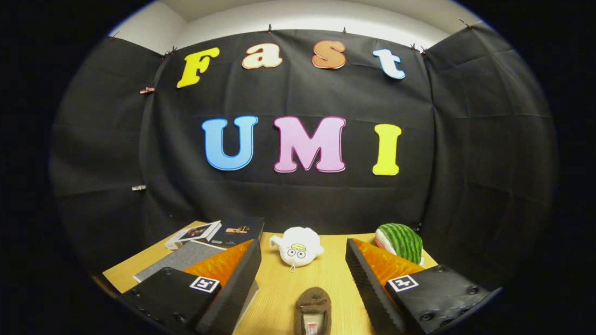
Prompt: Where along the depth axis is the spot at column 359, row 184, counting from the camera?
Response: In this image, the depth of the spot at column 359, row 184 is roughly 88.7 cm.

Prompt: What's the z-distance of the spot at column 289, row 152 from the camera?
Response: The depth of the spot at column 289, row 152 is 87.6 cm.

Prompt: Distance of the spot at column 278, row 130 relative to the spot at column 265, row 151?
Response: Measured point to point, the spot at column 265, row 151 and the spot at column 278, row 130 are 14.0 cm apart.

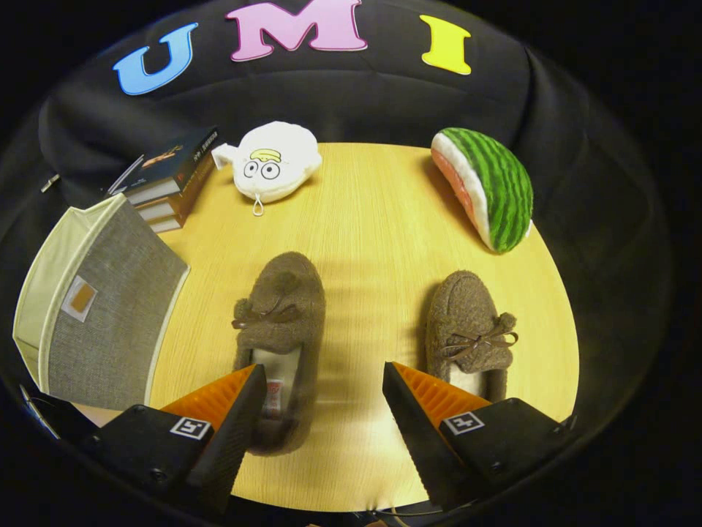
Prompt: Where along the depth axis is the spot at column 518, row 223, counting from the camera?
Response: In this image, the depth of the spot at column 518, row 223 is roughly 29.5 cm.

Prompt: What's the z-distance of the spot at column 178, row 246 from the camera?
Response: The depth of the spot at column 178, row 246 is 34.0 cm.

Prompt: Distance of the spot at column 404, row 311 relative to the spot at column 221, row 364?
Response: Measured point to point, the spot at column 221, row 364 and the spot at column 404, row 311 are 23.8 cm apart.

